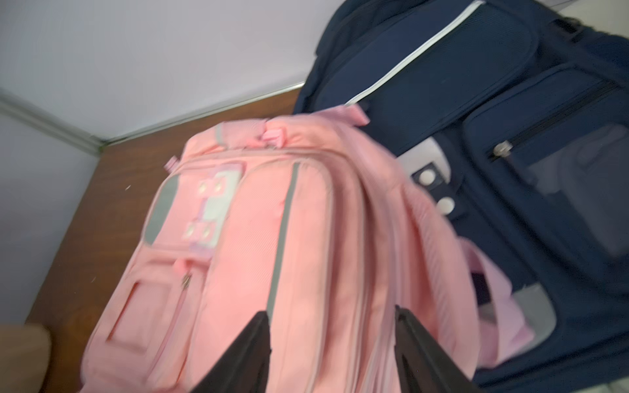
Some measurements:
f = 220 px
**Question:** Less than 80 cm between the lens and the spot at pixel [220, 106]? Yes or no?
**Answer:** yes

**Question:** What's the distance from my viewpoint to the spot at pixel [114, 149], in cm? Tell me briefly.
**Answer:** The spot at pixel [114, 149] sits 57.1 cm from the camera.

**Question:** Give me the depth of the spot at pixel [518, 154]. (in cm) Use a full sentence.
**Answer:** The distance between the lens and the spot at pixel [518, 154] is 21.8 cm.

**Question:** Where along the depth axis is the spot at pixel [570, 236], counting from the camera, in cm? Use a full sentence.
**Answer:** From the viewpoint of this photo, the spot at pixel [570, 236] is 17.4 cm away.

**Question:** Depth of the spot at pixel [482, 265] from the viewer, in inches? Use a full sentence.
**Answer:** In this image, the depth of the spot at pixel [482, 265] is roughly 7.2 in.

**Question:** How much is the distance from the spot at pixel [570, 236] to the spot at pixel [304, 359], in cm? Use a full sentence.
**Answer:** The direct distance between the spot at pixel [570, 236] and the spot at pixel [304, 359] works out to 22.2 cm.

